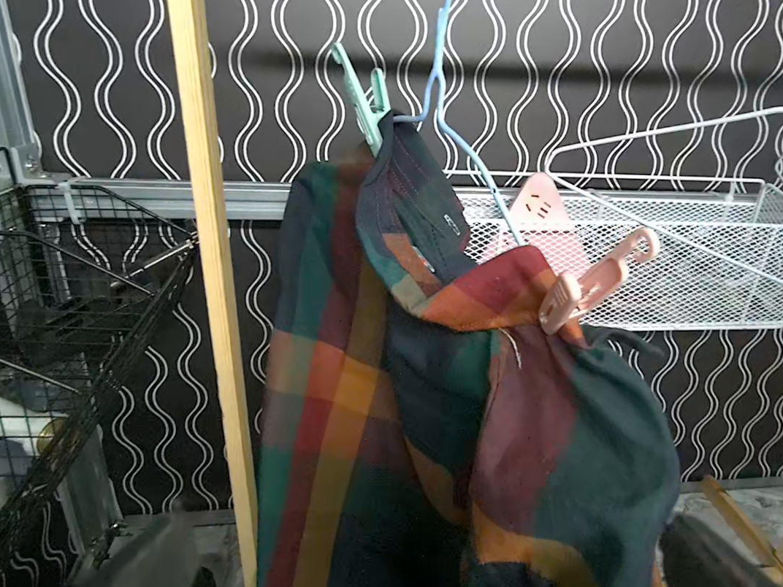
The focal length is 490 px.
Sliding the mint clothespin @ (369, 112) straight sideways in the image until it meets the pink clothespin @ (574, 295), which direction would it travel: left or right?
1) left 2) right
2)
If you extend the line from the mint clothespin @ (369, 112) through the pink clothespin @ (574, 295) beyond the pink clothespin @ (574, 295), does it keep heading left or right horizontally?
1) left 2) right
2)
